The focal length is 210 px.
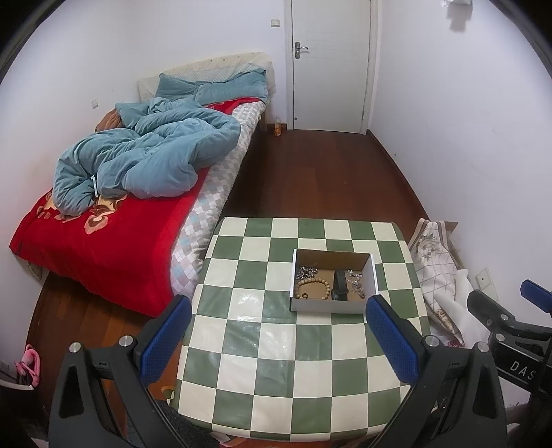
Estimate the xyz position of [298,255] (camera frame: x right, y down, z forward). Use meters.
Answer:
(0.046, 0.051, 0.484)

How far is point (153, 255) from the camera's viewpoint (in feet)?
1.617

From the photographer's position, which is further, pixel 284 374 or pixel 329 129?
pixel 329 129

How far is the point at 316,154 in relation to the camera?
181.0 centimetres

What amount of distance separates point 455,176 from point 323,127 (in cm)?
170.8

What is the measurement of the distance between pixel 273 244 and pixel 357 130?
224.3 cm

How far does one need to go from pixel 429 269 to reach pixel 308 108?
2.042m

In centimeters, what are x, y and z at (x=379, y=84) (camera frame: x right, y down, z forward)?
(105.7, -155.8, 160.9)

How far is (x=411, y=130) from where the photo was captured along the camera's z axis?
1.248 meters

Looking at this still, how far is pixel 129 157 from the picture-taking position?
0.638 m

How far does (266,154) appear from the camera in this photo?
182.8 cm

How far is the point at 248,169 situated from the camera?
5.435ft

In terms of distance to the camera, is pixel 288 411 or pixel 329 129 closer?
pixel 288 411

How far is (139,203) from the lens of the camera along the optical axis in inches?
24.70

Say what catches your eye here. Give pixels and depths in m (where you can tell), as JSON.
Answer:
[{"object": "green-and-white checkered table", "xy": [262, 362], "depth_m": 0.368}, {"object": "white door", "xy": [329, 65], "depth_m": 1.618}, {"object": "black band", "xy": [340, 286]}, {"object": "bed", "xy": [114, 221], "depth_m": 0.585}, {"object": "wooden bead bracelet", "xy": [312, 288]}, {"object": "small white cardboard box", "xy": [331, 307], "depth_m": 0.408}]

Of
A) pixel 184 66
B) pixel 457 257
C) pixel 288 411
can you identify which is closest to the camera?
pixel 288 411

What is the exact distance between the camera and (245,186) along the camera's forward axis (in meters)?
1.499
